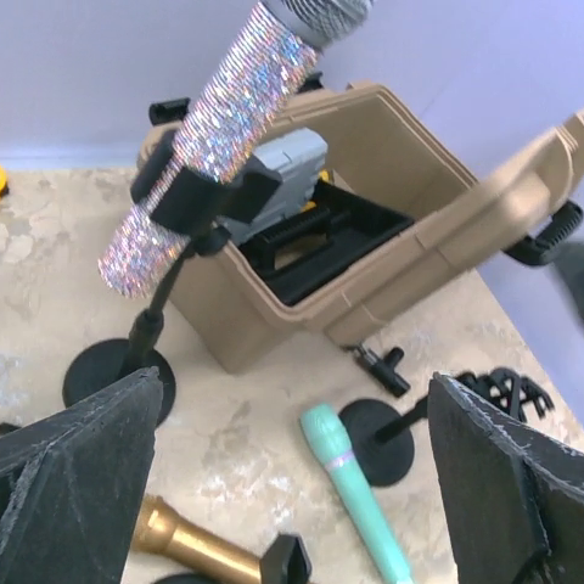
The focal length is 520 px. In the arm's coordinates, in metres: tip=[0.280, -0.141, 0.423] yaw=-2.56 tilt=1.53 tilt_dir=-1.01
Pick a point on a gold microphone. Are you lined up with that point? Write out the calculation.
Gold microphone: at (189, 546)
Spot straight below the gripper: below the image
Gap right in the image ≈ 0.057 m
Gap up in the image ≈ 0.043 m
Image right, in the arm's axes = (cos(yaw), sin(yaw)) = (cos(-2.56), sin(-2.56)) = (-0.836, -0.549)
Image up, in the arm's axes = (-sin(yaw), cos(yaw)) = (0.549, -0.836)
Move = gap right × image right + gap up × image up = 0.057 × (-0.836, -0.549) + 0.043 × (0.549, -0.836) = (-0.024, -0.067) m
Goal = tip + move = (0.280, -0.141) + (-0.024, -0.067) = (0.256, -0.208) m
Length of the move = √((-0.024)² + (-0.067)²) = 0.071 m
Lined up (within 0.02 m)? 0.071 ≥ 0.02, so no
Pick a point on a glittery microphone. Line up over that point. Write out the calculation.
Glittery microphone: at (214, 146)
Spot straight below the gripper: below the image
Gap right in the image ≈ -0.029 m
Gap up in the image ≈ 0.158 m
Image right, in the arm's axes = (cos(yaw), sin(yaw)) = (cos(-2.56), sin(-2.56)) = (-0.836, -0.549)
Image up, in the arm's axes = (-sin(yaw), cos(yaw)) = (0.549, -0.836)
Move = gap right × image right + gap up × image up = -0.029 × (-0.836, -0.549) + 0.158 × (0.549, -0.836) = (0.111, -0.116) m
Goal = tip + move = (0.280, -0.141) + (0.111, -0.116) = (0.391, -0.257) m
Length of the move = √(0.111² + (-0.116)²) = 0.161 m
Lined up to begin with (within 0.02 m)? 0.161 ≥ 0.02, so no
